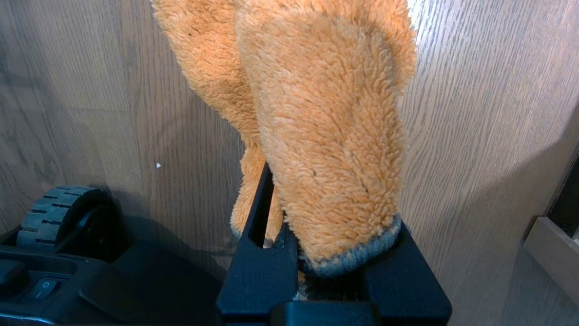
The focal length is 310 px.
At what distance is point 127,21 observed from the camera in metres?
0.40

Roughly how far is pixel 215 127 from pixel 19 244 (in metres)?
0.28

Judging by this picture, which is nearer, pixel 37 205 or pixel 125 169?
pixel 37 205

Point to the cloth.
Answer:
[318, 132]

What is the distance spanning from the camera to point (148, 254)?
0.48 metres

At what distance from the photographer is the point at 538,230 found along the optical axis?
0.48m

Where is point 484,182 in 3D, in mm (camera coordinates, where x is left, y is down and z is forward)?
(-298, 30, 474)

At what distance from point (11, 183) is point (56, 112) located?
0.17 metres

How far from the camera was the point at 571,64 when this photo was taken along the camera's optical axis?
0.40 meters

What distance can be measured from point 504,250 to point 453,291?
11.7cm

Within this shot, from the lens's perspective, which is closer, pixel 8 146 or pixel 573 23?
pixel 573 23

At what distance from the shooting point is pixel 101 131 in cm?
46.2

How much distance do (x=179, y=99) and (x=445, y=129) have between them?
378 mm

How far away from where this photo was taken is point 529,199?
0.48 meters

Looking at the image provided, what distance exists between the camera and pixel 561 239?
1.419 ft

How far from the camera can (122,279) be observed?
1.139ft

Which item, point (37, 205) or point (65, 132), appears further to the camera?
point (65, 132)

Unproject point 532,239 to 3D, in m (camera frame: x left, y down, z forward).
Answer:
(-0.390, 0.122, 0.493)
